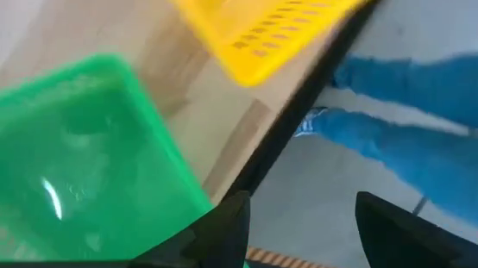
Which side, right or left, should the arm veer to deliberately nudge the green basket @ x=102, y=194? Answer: left
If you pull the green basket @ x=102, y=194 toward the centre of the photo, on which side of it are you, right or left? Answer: right
